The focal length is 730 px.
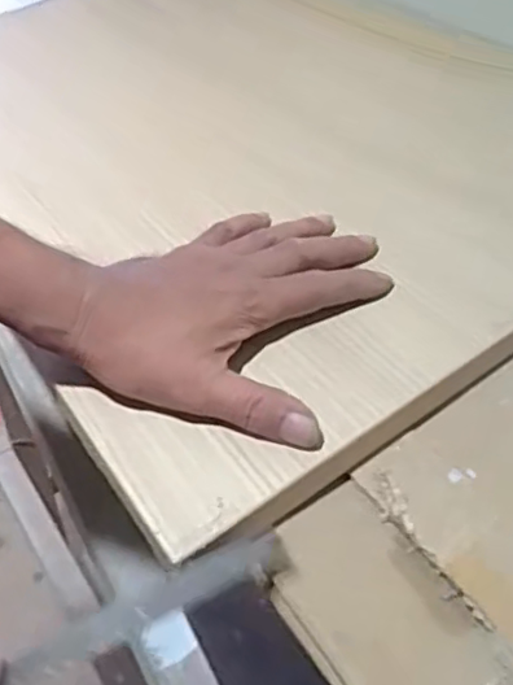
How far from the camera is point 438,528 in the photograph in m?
0.32

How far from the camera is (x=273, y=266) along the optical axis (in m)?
0.38

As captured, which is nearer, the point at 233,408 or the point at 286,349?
the point at 233,408

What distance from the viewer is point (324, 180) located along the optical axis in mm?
476

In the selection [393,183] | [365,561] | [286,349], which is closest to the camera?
[365,561]

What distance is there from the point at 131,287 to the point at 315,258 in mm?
99

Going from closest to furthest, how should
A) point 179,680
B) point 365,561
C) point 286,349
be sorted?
point 365,561, point 286,349, point 179,680

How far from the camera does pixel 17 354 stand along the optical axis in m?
0.53

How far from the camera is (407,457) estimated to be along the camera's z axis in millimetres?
348

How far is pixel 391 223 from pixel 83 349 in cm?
20.4

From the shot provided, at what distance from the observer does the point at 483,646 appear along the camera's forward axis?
11.35 inches

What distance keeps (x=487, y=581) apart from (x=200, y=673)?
287 mm

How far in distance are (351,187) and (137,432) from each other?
0.709ft

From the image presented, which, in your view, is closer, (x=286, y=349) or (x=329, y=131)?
(x=286, y=349)

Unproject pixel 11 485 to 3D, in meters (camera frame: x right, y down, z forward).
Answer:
(-0.337, 0.192, 1.046)

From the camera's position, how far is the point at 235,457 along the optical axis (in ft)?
1.10

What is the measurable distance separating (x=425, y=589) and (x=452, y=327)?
130 mm

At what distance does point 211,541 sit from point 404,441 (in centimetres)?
10.6

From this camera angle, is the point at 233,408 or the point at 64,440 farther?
the point at 64,440

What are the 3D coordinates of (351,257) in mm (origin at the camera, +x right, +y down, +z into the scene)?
(53, -48, 403)

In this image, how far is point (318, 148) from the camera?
0.51 m

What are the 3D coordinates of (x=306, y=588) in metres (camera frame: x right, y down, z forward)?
(0.020, 0.097, 0.310)

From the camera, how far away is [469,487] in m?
0.33
